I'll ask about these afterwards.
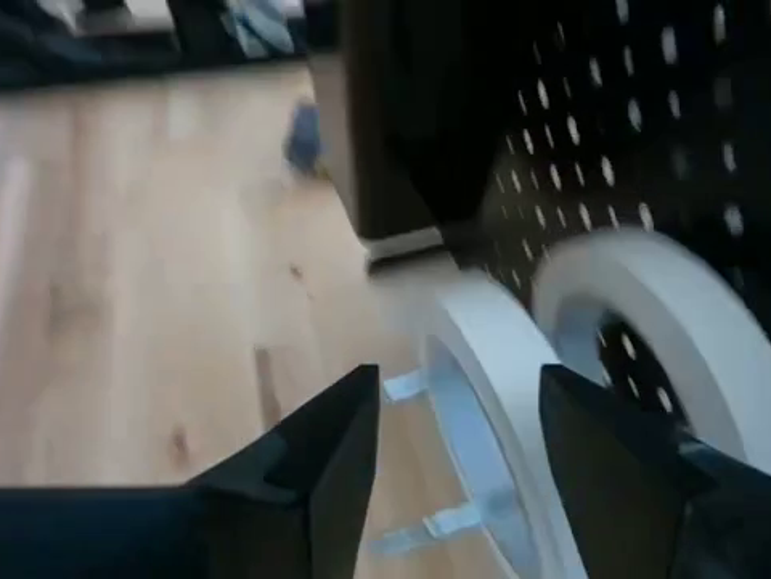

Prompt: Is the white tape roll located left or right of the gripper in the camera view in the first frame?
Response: right

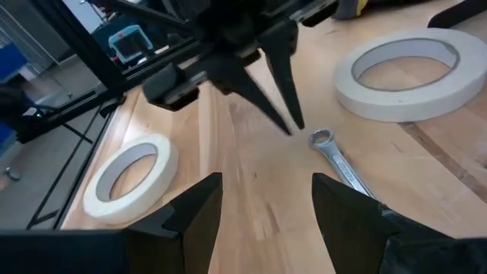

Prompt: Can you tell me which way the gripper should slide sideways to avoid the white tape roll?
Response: right

